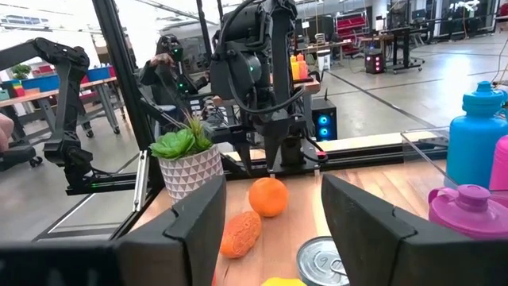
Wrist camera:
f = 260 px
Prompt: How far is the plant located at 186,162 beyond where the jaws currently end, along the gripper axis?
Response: Approx. 37 cm.

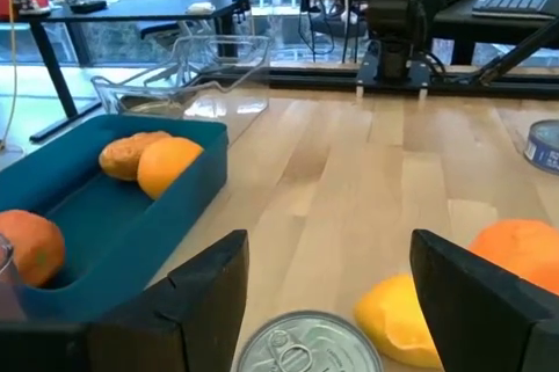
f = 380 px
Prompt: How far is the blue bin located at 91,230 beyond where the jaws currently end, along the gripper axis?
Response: Approx. 25 cm.

